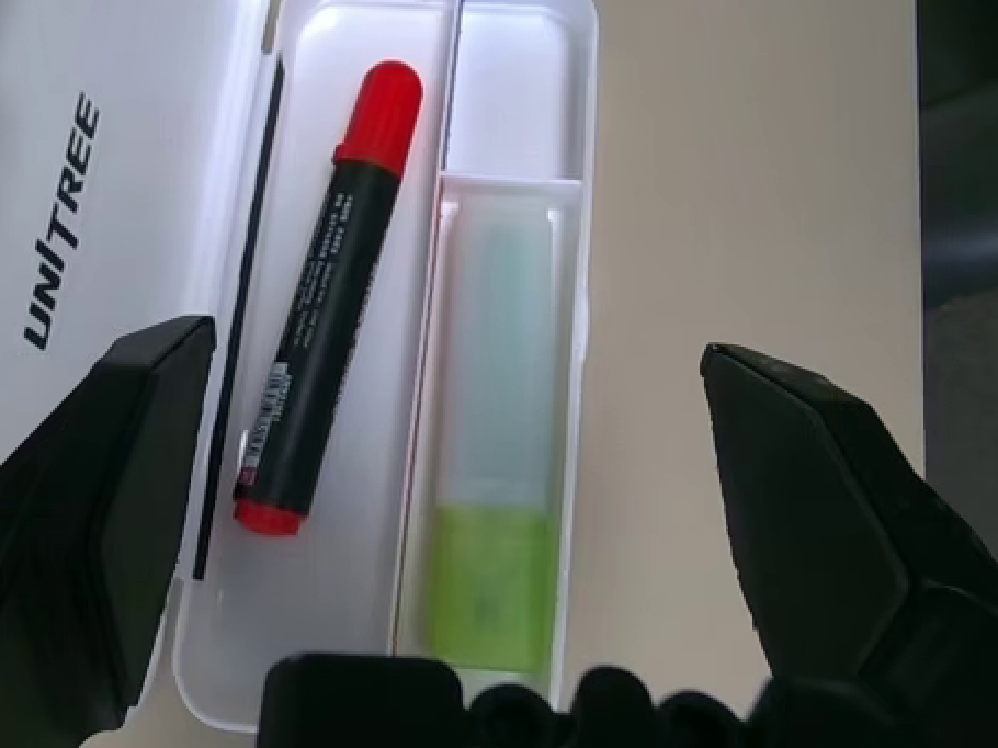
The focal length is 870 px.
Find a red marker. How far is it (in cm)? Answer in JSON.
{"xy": [325, 325], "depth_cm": 20.8}
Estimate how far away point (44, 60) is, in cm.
17.1
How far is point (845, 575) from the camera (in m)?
0.09
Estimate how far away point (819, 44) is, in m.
0.23
